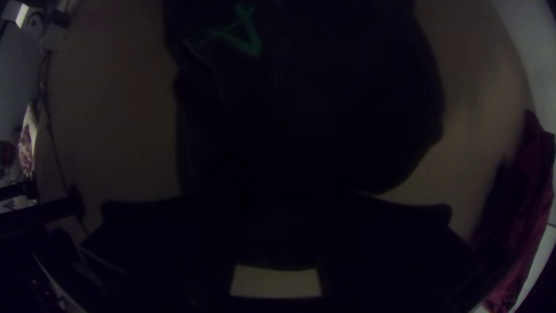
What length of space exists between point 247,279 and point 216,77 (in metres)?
0.173

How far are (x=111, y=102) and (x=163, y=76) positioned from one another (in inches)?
3.14

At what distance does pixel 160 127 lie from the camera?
15.2 centimetres

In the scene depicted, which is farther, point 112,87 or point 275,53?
point 112,87

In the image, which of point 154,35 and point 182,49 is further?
point 154,35

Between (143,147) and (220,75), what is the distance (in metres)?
0.111

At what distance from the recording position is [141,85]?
15.4cm

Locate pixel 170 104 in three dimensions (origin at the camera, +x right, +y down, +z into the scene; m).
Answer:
(-0.090, -0.024, 0.148)

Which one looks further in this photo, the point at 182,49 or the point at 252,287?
the point at 252,287

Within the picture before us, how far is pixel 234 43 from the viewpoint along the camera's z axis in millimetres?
112

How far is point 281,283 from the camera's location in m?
0.145

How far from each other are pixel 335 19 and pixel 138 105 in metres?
0.182

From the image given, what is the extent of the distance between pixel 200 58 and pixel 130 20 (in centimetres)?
15.8

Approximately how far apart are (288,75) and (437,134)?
0.123 m

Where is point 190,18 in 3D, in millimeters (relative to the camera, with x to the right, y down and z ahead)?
(-61, -80, 113)

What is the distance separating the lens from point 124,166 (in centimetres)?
15.6

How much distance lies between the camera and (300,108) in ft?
0.357

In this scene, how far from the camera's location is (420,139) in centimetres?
10.5

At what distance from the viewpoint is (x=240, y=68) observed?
11.2cm

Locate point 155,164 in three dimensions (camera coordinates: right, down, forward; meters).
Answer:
(-0.111, 0.029, 0.153)

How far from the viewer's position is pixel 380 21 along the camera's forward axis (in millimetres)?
108
